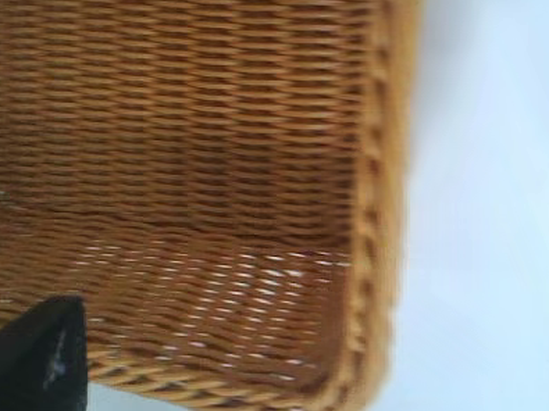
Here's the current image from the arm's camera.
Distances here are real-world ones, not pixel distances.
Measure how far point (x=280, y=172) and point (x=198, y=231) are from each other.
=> 51 mm
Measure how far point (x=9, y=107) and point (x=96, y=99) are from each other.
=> 53 mm
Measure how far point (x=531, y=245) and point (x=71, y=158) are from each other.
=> 218 mm
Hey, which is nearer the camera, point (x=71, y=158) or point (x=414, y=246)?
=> point (x=414, y=246)
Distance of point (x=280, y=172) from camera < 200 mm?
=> nope
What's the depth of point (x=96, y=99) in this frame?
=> 344 mm
